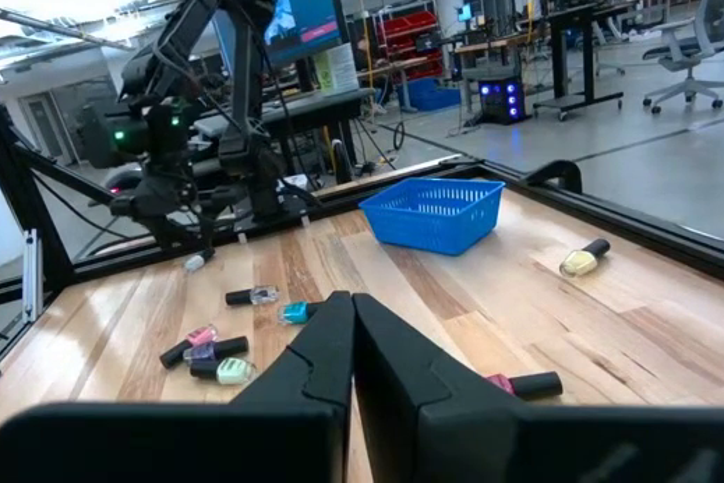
Since the blue basket at 434,215 won't move, the dark cap at 204,369 must go to the right in the image to meet it.
In image terms, the vertical direction the dark cap at 204,369 must move to reach the blue basket at 434,215 is up.
